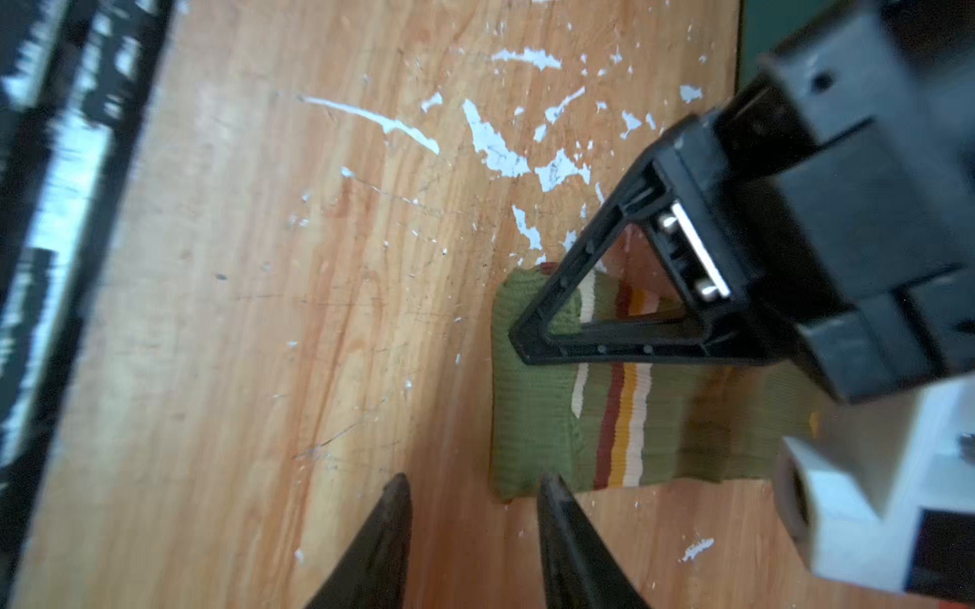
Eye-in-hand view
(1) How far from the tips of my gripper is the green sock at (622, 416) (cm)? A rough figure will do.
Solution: About 11 cm
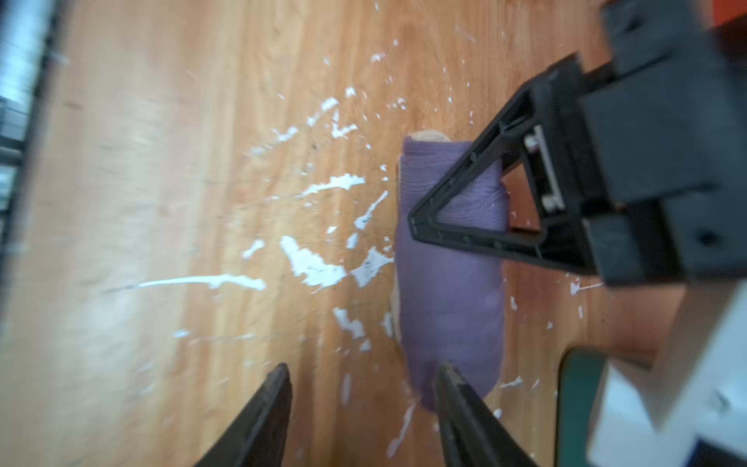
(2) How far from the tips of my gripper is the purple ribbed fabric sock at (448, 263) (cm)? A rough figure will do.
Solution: About 6 cm
